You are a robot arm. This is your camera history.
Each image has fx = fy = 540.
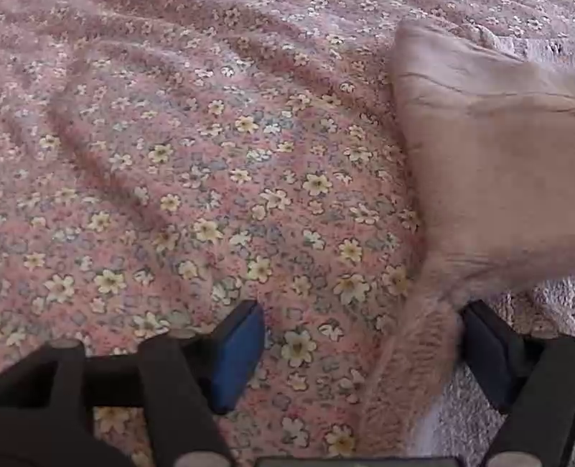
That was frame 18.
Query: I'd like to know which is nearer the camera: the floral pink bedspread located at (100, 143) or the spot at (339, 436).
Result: spot at (339, 436)
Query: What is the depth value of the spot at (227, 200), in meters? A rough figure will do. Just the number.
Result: 0.20
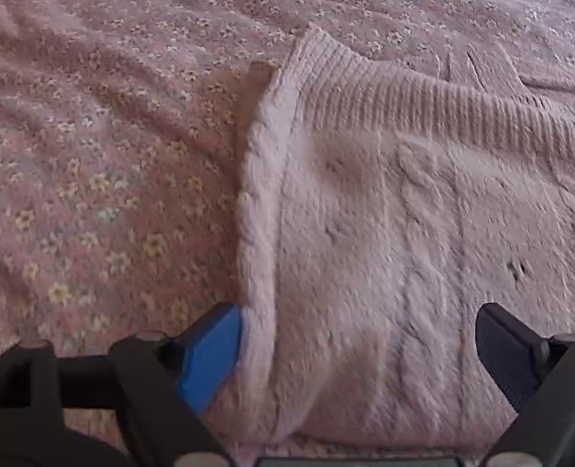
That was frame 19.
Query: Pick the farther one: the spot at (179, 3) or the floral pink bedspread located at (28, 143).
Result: spot at (179, 3)
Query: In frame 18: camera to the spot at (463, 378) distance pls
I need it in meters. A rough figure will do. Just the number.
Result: 0.14
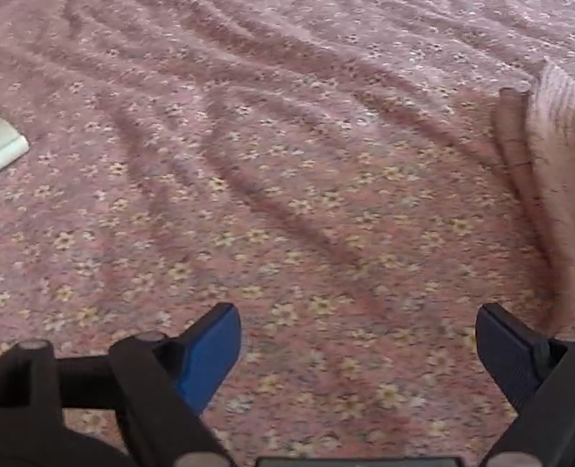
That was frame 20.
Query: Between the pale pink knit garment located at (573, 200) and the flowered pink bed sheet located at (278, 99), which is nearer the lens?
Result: pale pink knit garment
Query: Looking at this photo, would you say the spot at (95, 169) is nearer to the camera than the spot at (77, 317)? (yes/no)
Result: No
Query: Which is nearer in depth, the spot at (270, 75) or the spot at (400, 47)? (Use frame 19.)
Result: spot at (270, 75)
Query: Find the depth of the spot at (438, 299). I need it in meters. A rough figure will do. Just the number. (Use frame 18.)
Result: 0.15
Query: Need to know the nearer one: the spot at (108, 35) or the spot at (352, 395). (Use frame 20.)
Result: spot at (352, 395)
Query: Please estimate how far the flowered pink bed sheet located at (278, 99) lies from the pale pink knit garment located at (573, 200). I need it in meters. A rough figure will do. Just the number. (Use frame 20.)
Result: 0.20
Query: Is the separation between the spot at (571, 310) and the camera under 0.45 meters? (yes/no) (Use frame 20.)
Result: Yes
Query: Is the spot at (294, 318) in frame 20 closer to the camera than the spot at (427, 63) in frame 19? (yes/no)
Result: Yes
